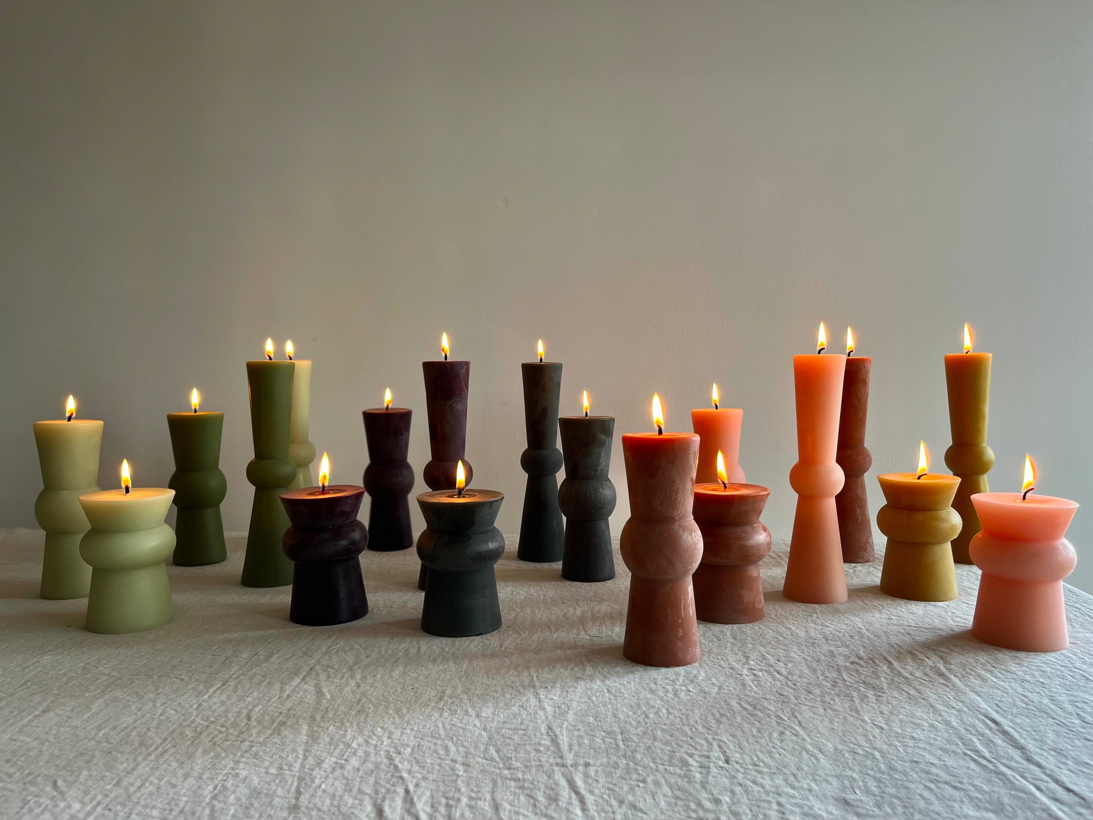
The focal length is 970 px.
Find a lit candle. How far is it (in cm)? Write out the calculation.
Pixel: (1022, 567)
Edge pixels: (1022, 648), (1026, 456)
Size in pixels = sqrt((1026 - 1022)**2 + (648 - 456)**2) = 192 px
Physical size ~ 13.3 cm
Distance = focal length * physical size / size in pixels = 970 * 13.3 / 192 = 67.2 cm
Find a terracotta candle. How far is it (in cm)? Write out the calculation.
Pixel: (817, 480)
Edge pixels: (813, 602), (820, 325)
Size in pixels = sqrt((820 - 813)**2 + (602 - 325)**2) = 277 px
Physical size ~ 22.3 cm
Distance = focal length * physical size / size in pixels = 970 * 22.3 / 277 = 78.1 cm
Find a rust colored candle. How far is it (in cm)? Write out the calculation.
Pixel: (661, 545)
Edge pixels: (657, 397), (661, 664)
Size in pixels = sqrt((661 - 657)**2 + (664 - 397)**2) = 267 px
Physical size ~ 17.9 cm
Distance = focal length * physical size / size in pixels = 970 * 17.9 / 267 = 65.0 cm
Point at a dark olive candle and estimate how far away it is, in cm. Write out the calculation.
Pixel: (269, 472)
Edge pixels: (264, 586), (271, 361)
Size in pixels = sqrt((271 - 264)**2 + (586 - 361)**2) = 225 px
Physical size ~ 19.6 cm
Distance = focal length * physical size / size in pixels = 970 * 19.6 / 225 = 84.5 cm
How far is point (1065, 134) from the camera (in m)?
1.061
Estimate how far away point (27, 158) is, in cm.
106.4
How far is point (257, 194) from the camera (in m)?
1.071
